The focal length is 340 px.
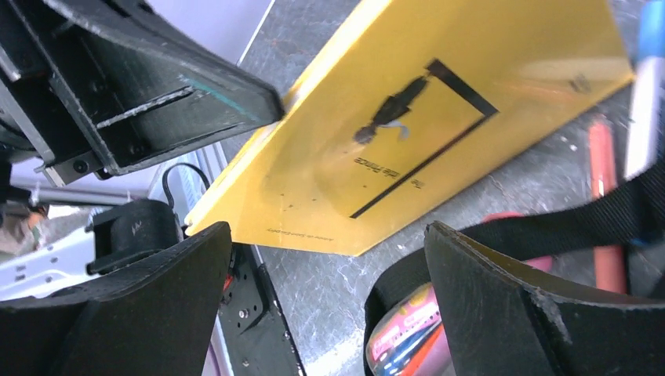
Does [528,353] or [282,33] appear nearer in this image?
[528,353]

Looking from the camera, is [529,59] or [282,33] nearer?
[529,59]

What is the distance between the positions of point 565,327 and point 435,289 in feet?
0.248

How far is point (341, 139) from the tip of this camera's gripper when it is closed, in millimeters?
43

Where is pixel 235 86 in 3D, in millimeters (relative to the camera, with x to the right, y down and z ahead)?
(-37, -40, 133)

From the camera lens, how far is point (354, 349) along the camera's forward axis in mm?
288

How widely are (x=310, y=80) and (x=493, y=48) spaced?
0.077 m

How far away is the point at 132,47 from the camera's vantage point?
130mm

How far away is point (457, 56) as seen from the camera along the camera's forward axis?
5.42 inches

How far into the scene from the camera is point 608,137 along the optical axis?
180 mm

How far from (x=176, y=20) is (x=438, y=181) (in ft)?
1.554

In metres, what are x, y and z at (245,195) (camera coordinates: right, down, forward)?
(-0.045, 0.003, 0.179)

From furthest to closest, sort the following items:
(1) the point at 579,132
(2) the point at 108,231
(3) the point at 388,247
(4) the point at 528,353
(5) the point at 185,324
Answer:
(2) the point at 108,231 > (3) the point at 388,247 > (1) the point at 579,132 > (5) the point at 185,324 > (4) the point at 528,353

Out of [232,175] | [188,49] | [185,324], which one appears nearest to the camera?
[185,324]

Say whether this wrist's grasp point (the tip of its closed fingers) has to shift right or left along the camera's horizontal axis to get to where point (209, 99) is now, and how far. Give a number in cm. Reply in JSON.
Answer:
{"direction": "left", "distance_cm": 4.9}

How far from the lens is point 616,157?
179 millimetres

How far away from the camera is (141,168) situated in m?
0.157

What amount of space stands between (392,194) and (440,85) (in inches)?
3.34

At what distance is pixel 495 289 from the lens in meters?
0.086

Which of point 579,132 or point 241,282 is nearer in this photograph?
point 579,132

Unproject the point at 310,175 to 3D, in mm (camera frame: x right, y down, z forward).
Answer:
(-11, -7, 179)

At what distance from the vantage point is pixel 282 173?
171mm

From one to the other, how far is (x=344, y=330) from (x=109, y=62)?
0.850 ft

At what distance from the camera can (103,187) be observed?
60.0 cm

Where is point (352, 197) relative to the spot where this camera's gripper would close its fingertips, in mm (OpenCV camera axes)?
(15, -12, 58)

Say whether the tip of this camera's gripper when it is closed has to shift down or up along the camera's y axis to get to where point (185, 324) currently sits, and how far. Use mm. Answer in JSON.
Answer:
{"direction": "down", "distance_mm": 24}

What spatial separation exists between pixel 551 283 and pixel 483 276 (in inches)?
0.67
